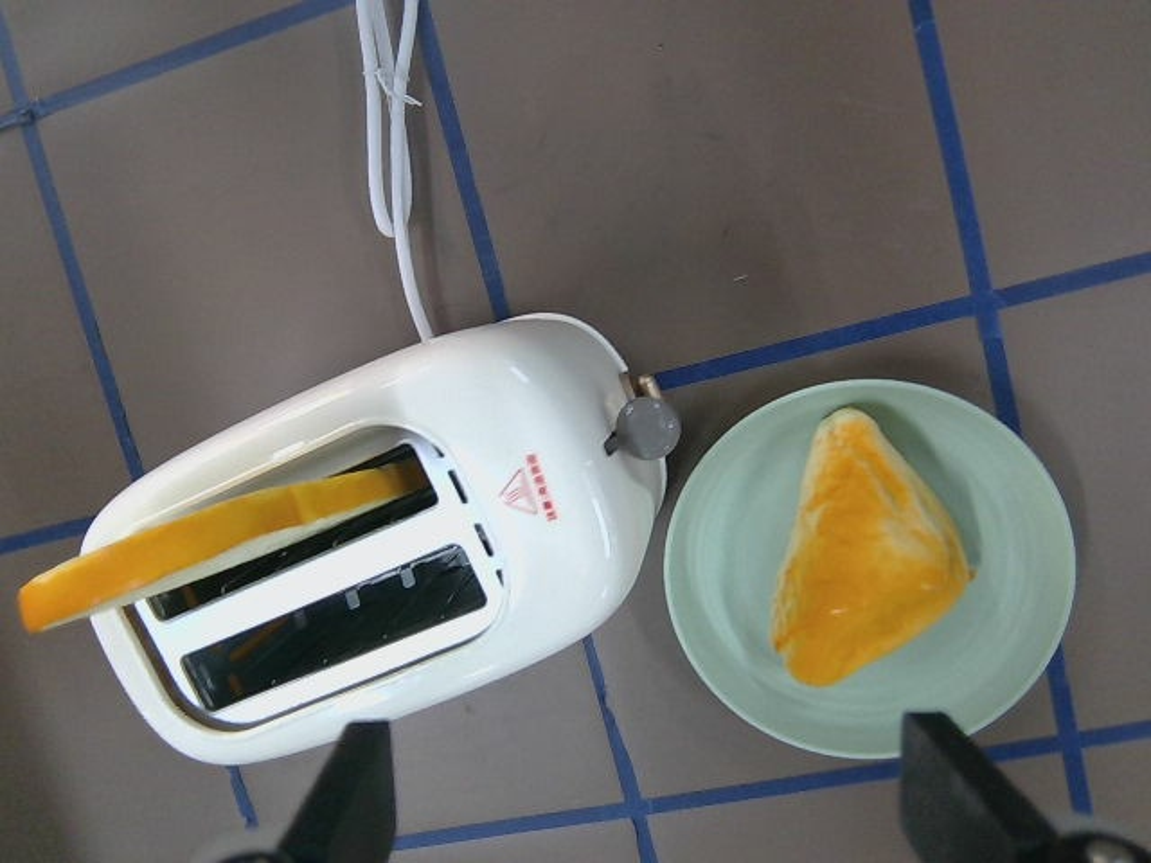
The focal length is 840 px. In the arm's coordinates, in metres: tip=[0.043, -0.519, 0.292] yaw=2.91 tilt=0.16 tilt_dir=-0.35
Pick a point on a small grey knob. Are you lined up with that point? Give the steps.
Small grey knob: pixel (650, 430)
Where the gripper would land: (689, 496)
Error right in the picture ≈ -0.010 m
Error up in the picture ≈ 0.043 m
Picture right, in the arm's axes = (cos(yaw), sin(yaw)) = (cos(2.91), sin(2.91)) = (-0.973, 0.230)
Picture up, in the arm's axes = (-sin(yaw), cos(yaw)) = (-0.230, -0.973)
Move = error right · picture right + error up · picture up = -0.010 · (-0.973, 0.230) + 0.043 · (-0.230, -0.973) = (0.000, -0.044) m
New position = tip + move = (0.043, -0.519) + (0.000, -0.044) = (0.043, -0.563) m
Length of the move = √(0.000² + (-0.044)²) = 0.044 m
Lined up (within 0.02 m)? 0.044 ≥ 0.02, so no
